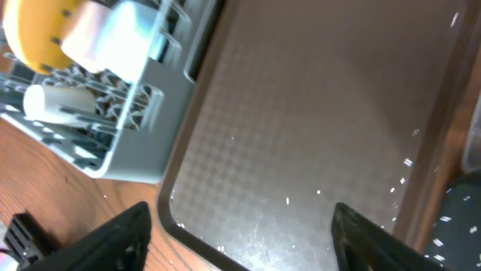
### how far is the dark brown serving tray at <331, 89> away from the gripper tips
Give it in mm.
239 millimeters

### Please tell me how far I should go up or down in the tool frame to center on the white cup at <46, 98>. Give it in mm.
down by 37 millimeters

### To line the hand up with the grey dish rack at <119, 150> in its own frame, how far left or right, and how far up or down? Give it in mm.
left by 149 millimeters / down by 71 millimeters

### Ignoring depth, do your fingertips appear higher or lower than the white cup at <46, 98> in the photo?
lower

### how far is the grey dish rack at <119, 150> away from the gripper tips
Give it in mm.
253 millimeters

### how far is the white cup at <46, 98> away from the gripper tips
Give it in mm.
437 millimeters

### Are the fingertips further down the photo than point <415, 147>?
yes

